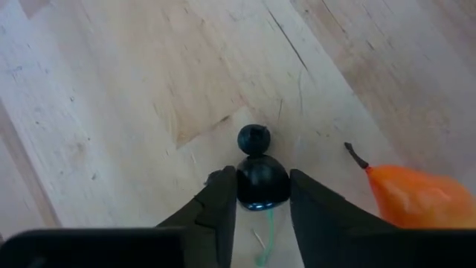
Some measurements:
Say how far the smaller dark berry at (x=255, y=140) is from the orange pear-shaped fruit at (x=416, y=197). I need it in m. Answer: It comes to 0.065 m.
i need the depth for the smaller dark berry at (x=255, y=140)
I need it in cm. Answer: Maybe 11.0 cm.
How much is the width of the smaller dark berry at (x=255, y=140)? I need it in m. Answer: Probably around 0.015 m.
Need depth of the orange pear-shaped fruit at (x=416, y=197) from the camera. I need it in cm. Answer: Roughly 8.6 cm.
